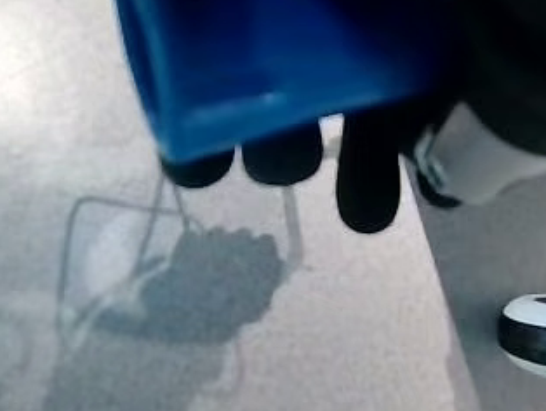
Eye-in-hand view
Prompt: Pixel column 320, row 188 or pixel column 219, row 108, farther from camera? Use a full sentence.
Response: Depth comparison of pixel column 320, row 188 and pixel column 219, row 108: the farther is pixel column 320, row 188.

Prompt: Pixel column 53, row 56 or pixel column 501, row 267, farther from camera? Use a full sentence.
Response: Depth comparison of pixel column 53, row 56 and pixel column 501, row 267: the farther is pixel column 501, row 267.

Prompt: What's the distance between pixel column 9, row 86 and pixel column 501, row 267? Use a full sentence.
Response: A string stretched from pixel column 9, row 86 to pixel column 501, row 267 would measure 43.5 centimetres.

